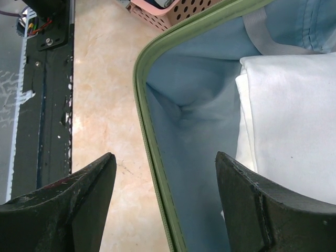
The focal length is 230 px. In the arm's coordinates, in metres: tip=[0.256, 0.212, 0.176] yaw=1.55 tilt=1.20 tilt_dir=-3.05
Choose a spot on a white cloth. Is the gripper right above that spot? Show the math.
White cloth: pixel (316, 132)
Going straight down, the gripper lands at: (197, 178)
Gap right in the picture: about 0.116 m
Gap up in the picture: about 0.031 m
Picture right, in the arm's axes = (cos(yaw), sin(yaw)) = (cos(1.55), sin(1.55)) = (0.021, 1.000)
Picture up, in the arm's axes = (-sin(yaw), cos(yaw)) = (-1.000, 0.021)
Move = gap right * picture right + gap up * picture up = 0.116 * (0.021, 1.000) + 0.031 * (-1.000, 0.021) = (-0.029, 0.117) m
New position = tip + move = (0.256, 0.212) + (-0.029, 0.117) = (0.227, 0.329) m
Length of the move = sqrt((-0.029)^2 + 0.117^2) = 0.121 m
Lined up (within 0.02 m)? 0.121 >= 0.02, so no
